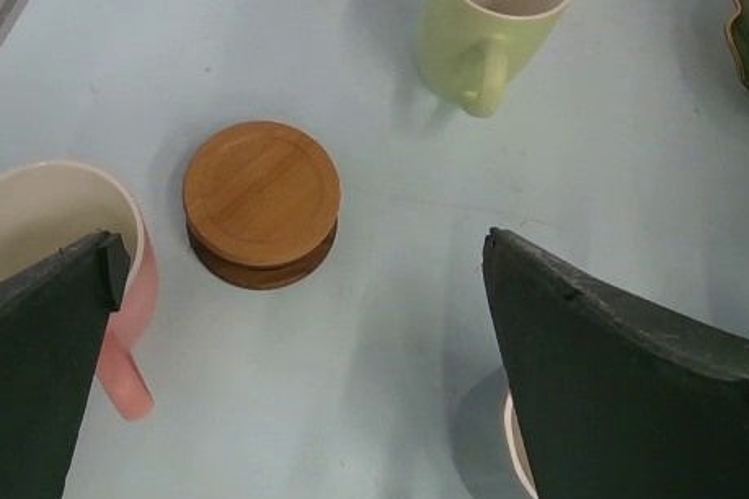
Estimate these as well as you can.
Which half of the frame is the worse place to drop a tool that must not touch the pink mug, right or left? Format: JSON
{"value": "left"}
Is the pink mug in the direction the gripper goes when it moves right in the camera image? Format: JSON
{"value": "no"}
